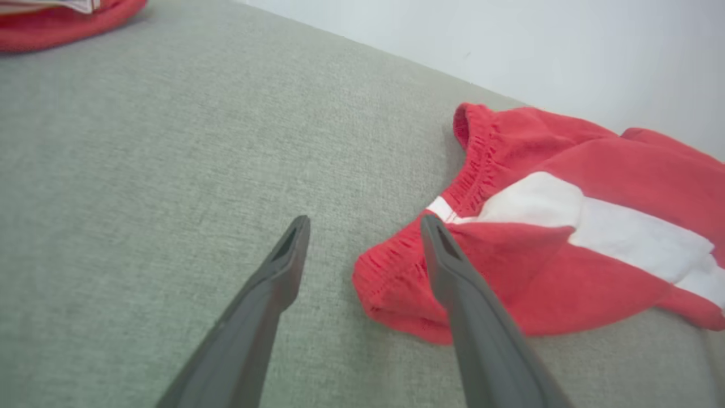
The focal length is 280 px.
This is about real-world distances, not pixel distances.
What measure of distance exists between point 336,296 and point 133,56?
0.762 ft

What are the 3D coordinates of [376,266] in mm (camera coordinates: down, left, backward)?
(24, -7, -130)

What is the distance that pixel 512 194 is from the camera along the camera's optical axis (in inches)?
6.19

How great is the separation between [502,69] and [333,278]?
24.67 inches

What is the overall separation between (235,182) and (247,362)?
0.118 metres

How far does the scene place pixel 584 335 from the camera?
0.169m

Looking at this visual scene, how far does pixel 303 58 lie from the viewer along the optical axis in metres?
0.264

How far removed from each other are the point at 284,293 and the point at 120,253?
94 millimetres

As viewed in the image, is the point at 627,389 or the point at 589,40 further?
the point at 589,40

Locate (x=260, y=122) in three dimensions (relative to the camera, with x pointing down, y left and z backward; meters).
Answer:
(-0.065, 0.070, -0.189)

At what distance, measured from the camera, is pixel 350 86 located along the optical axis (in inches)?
9.99

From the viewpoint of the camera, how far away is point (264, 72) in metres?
0.227

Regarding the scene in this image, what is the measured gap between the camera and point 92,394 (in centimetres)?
9.4

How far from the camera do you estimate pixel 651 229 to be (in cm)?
17.3

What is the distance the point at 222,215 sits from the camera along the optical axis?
14.3cm

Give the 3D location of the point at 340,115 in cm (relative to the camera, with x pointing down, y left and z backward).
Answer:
(-8.0, 1.7, -21.8)

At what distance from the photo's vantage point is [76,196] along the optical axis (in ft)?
0.418

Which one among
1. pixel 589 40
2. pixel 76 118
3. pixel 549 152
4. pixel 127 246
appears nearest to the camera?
pixel 127 246

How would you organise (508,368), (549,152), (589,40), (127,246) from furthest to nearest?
(589,40), (549,152), (127,246), (508,368)

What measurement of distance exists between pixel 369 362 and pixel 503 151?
17.0 centimetres

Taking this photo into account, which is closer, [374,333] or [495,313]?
[495,313]

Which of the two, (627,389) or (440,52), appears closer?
(627,389)
